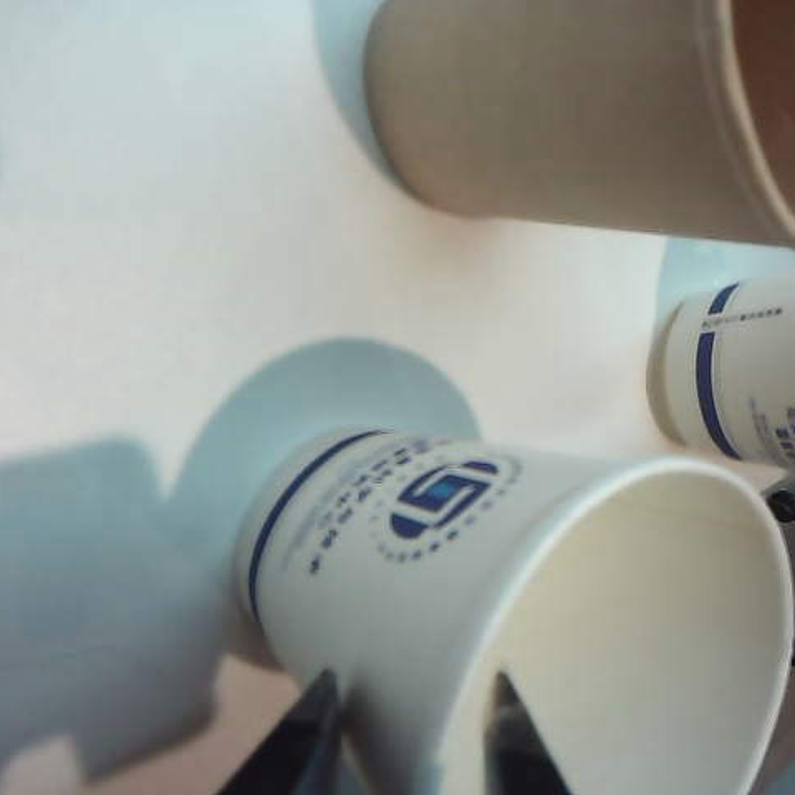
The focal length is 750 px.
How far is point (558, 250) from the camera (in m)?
0.198
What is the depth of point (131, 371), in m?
0.137
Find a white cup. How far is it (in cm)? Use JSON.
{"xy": [424, 567], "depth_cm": 10.3}
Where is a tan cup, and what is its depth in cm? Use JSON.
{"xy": [789, 123], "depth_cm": 14.0}
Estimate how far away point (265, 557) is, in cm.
13.9
